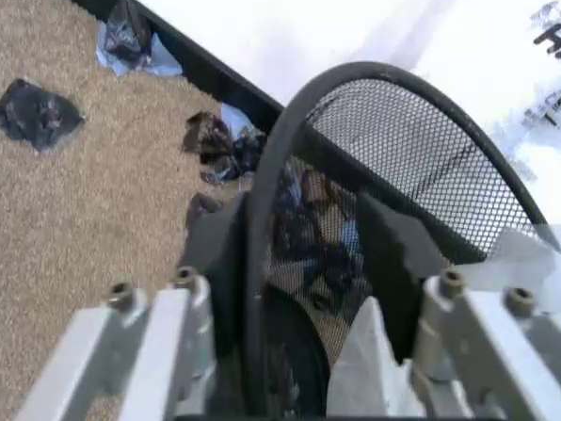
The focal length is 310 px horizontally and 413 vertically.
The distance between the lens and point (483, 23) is 10.0 in.
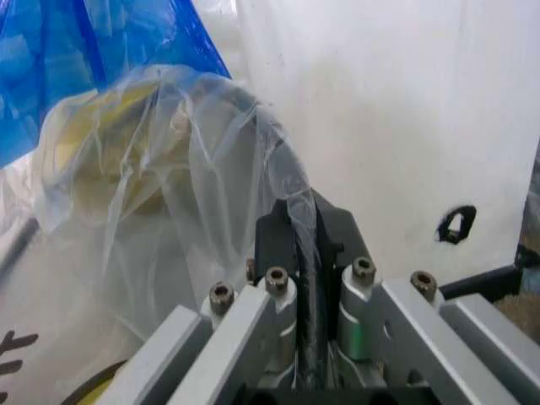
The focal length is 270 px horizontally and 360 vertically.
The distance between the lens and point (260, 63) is 12.2 in.
